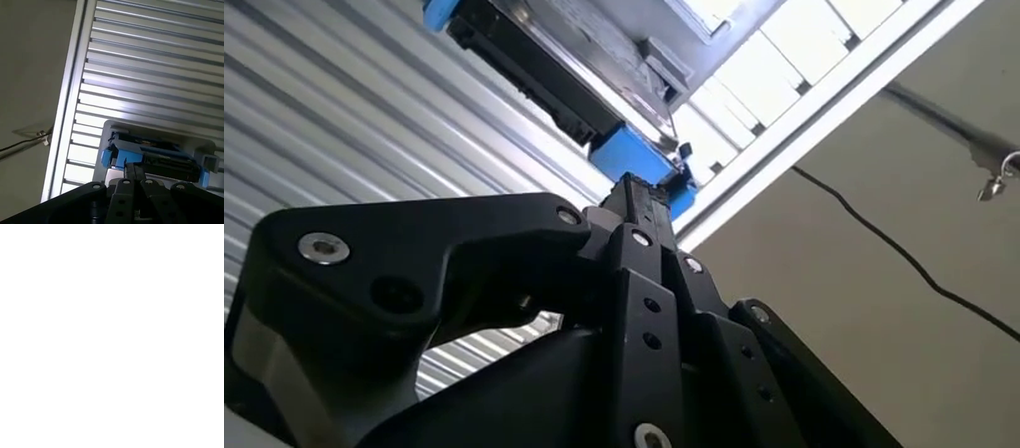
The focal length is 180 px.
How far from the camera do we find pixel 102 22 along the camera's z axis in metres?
0.353

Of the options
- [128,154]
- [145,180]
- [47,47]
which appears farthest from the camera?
[47,47]

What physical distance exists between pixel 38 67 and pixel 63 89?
92.3 centimetres

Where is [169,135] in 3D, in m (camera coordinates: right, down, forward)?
(0.109, 0.045, 0.344)

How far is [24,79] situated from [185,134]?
3.643ft

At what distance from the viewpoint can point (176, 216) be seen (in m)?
0.073

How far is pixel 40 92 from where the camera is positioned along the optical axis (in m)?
1.168

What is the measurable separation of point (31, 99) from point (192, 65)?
1063 mm

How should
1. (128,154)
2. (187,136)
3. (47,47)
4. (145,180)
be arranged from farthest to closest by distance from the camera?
1. (47,47)
2. (187,136)
3. (128,154)
4. (145,180)

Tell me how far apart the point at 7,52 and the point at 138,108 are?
1162mm

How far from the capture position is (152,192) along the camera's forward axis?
96mm

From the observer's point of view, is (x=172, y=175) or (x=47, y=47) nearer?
(x=172, y=175)

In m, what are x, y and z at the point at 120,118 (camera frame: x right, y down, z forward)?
(0.017, 0.013, 0.353)

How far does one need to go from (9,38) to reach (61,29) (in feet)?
1.117

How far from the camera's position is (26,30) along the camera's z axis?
1.176 m

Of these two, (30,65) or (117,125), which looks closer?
(117,125)

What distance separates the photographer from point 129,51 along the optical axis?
1.147 feet

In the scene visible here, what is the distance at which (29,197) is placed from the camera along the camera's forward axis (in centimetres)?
119.1

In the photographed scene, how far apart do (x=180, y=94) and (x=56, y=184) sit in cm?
29.9

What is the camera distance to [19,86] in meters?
1.180

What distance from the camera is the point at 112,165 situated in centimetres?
19.5

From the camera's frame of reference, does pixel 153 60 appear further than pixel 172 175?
Yes

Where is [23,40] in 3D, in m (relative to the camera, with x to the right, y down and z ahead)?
(-0.563, -0.452, 1.178)
